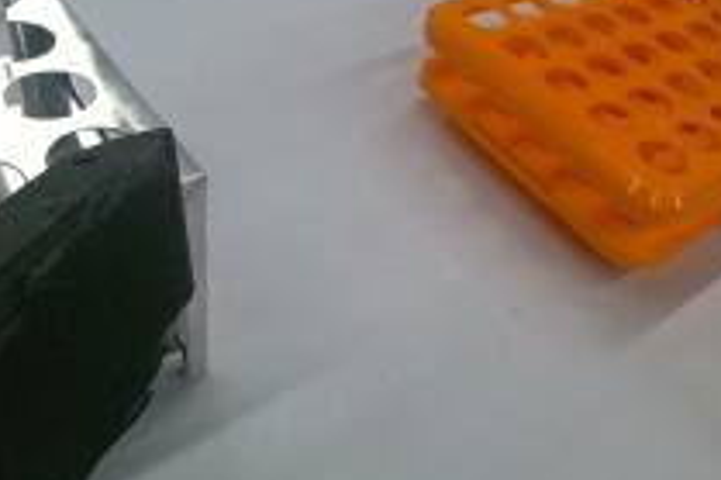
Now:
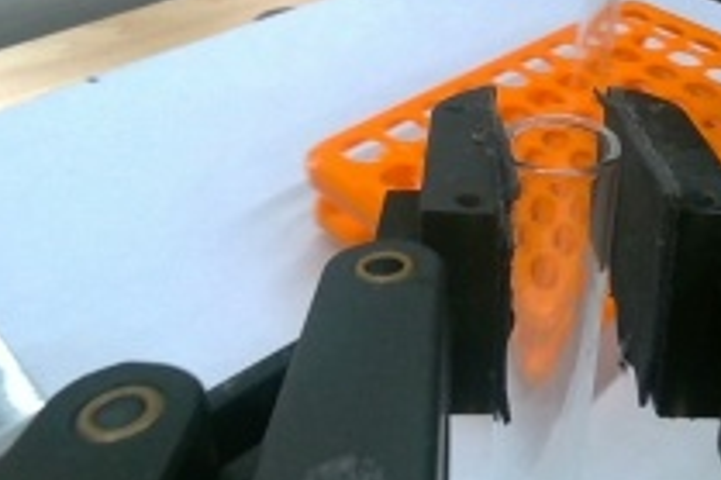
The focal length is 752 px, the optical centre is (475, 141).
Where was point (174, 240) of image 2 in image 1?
[266, 81]
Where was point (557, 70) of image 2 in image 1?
out of view
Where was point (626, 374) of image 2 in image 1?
[715, 284]
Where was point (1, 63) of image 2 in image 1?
out of view
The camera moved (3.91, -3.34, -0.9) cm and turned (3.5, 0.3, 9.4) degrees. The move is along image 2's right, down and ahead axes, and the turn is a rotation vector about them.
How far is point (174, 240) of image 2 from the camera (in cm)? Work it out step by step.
Match in image 1: (266, 81)
Lens distortion: small
Without the rotation = (266, 81) rotated by (-3.5, -0.3, -9.4) degrees = (259, 162)
Shift in x = 259 - 174 = 85 px
Pixels from centre = 259 - 475 = -216 px
Depth = (focal length * move right - pixels from centre * move ahead) / shift = (752 * 3.91 - (-216) * (-0.9)) / 85 = (2940.32 - 194.4) / 85 = 2745.92 / 85 = 32.3 cm
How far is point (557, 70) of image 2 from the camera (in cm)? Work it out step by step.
Match in image 1: out of view, so can't triangulate
Estimated depth ~ 36.6 cm
